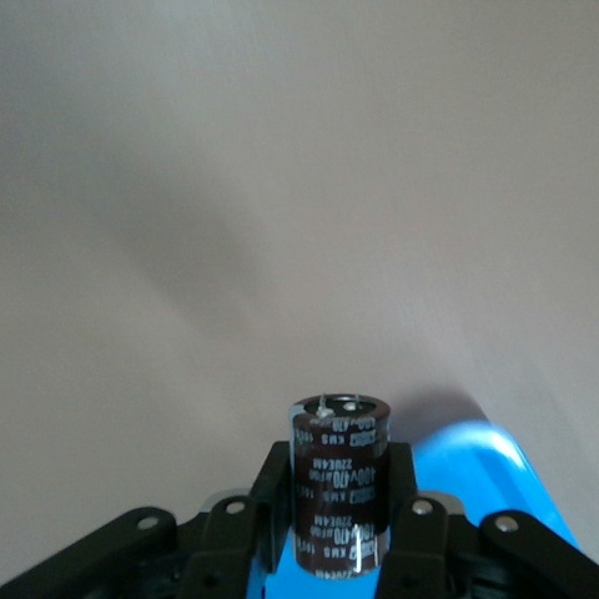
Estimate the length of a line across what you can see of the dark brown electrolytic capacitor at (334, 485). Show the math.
Real span ≈ 2.6 cm
Edge pixels: (294, 485), (386, 487)
Span in pixels = √((386 - 294)² + (487 - 485)²) = 92 px
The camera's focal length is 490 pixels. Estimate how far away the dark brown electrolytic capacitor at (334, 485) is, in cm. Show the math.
Distance from the camera = focal length · real span / span in pixels = 490 · 2.6 / 92 = 13.8 cm
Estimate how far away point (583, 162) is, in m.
0.285
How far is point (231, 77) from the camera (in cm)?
24.1
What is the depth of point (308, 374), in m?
0.281
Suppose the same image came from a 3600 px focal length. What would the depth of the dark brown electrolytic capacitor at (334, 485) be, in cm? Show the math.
Distance from the camera = focal length · real span / span in pixels = 3600 · 2.6 / 92 = 101.7 cm
